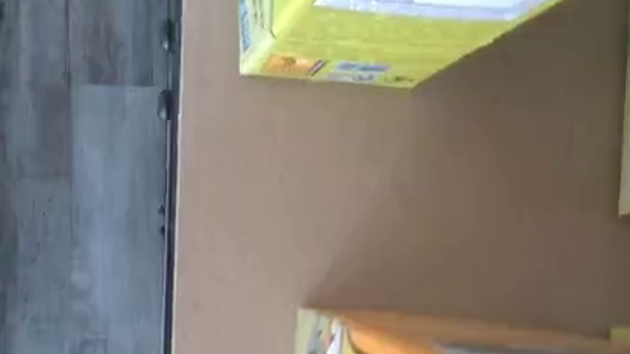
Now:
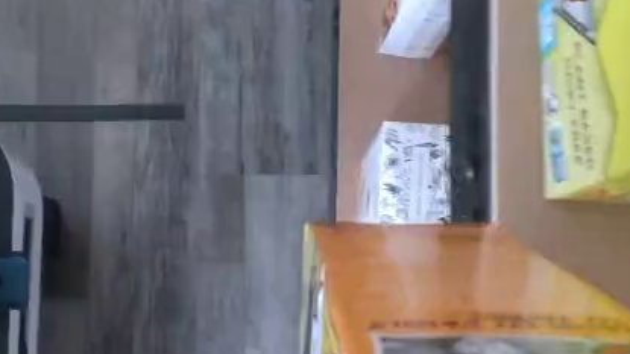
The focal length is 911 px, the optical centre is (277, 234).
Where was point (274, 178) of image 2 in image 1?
[105, 89]
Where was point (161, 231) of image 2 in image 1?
out of view
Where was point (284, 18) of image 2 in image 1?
out of view
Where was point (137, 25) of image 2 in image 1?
out of view
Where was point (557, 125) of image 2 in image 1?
out of view
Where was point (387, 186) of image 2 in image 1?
hidden
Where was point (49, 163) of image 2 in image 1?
out of view
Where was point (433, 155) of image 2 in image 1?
hidden
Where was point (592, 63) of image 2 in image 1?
out of view
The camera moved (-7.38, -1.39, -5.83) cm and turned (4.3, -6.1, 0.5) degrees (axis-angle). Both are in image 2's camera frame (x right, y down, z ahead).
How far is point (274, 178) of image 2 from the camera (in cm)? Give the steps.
In image 1: (105, 89)
Lens distortion: small
Without the rotation = (105, 89) rotated by (-4.3, 6.1, -0.5) degrees = (204, 161)
Disparity in x = 204 - 274 = -70 px
Pixels from centre = 204 - 277 = -73 px
Depth = (focal length * move right - pixels from centre * move ahead) / disparity = (911 * (-7.38) - (-73) * (-5.83)) / (-70) = (-6723.18 - 425.59) / (-70) = -7148.77 / (-70) = 102.1 cm
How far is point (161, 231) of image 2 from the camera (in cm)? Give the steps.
In image 1: out of view, so can't triangulate
Depth ~ 102.4 cm
